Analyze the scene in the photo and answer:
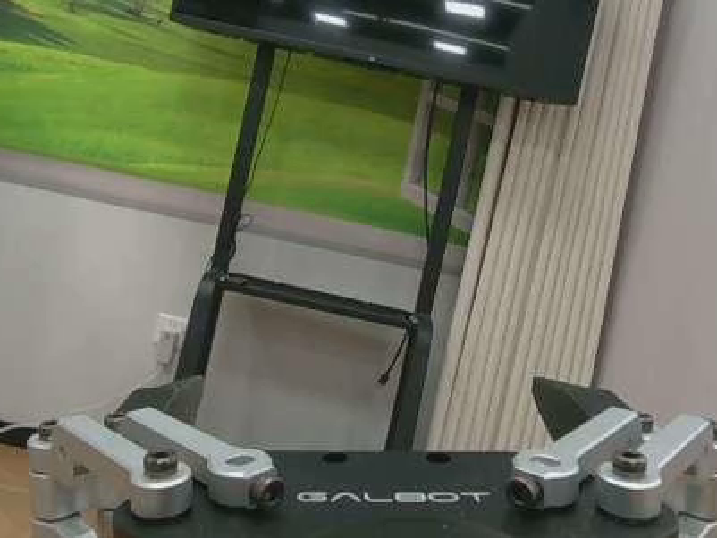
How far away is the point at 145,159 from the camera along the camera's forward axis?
5.983 feet

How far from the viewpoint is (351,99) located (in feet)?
6.023

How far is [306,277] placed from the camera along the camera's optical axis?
6.134 ft

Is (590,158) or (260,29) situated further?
(590,158)

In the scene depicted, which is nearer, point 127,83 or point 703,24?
point 703,24

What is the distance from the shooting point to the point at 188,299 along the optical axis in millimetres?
1859

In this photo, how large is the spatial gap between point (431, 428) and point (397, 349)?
0.230 metres

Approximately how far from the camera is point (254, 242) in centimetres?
185.5

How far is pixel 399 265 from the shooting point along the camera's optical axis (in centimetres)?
187.8

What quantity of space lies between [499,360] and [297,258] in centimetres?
57.9

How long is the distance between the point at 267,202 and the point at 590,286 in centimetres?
84.9

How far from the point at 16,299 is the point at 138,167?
48.0cm

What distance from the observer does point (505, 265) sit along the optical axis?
5.733 ft

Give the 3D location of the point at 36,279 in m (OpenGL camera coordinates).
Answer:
(-0.856, -0.028, -1.836)

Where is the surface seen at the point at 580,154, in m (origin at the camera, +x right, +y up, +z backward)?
(0.546, 0.284, -1.734)

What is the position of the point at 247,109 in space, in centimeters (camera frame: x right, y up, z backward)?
(-27.4, 39.5, -170.7)

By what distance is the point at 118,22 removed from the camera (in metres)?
1.791

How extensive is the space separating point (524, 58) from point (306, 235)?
0.703 m

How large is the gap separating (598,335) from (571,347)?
73mm

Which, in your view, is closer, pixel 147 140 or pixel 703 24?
pixel 703 24

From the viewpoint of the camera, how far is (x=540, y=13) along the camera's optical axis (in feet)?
5.199
